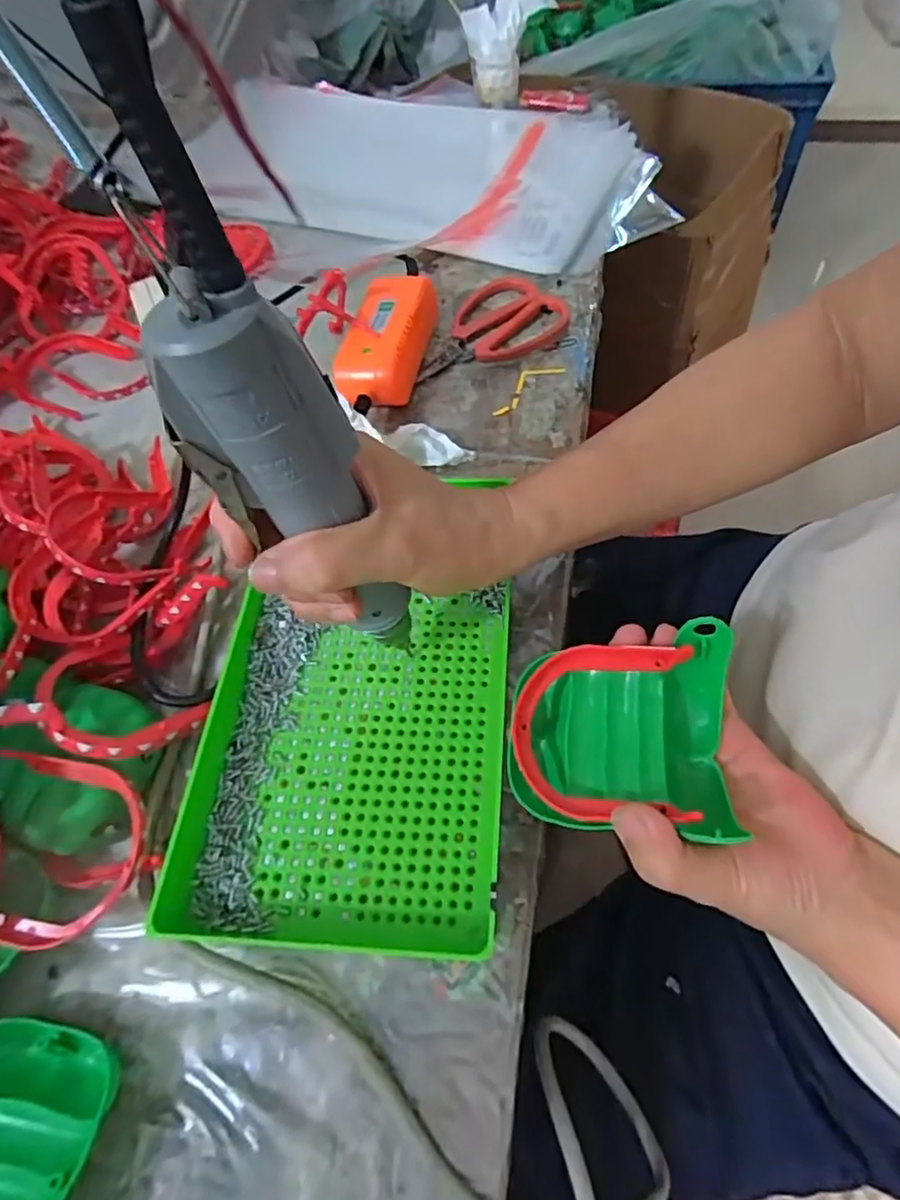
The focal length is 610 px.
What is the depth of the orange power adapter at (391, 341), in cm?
47.7
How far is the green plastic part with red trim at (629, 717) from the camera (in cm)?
27.9
